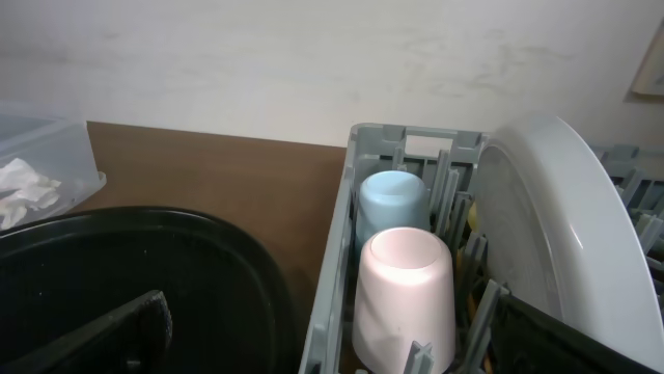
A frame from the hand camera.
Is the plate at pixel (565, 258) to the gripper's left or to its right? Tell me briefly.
I'm going with right.
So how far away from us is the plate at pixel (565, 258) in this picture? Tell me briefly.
Looks like 4.6 inches.
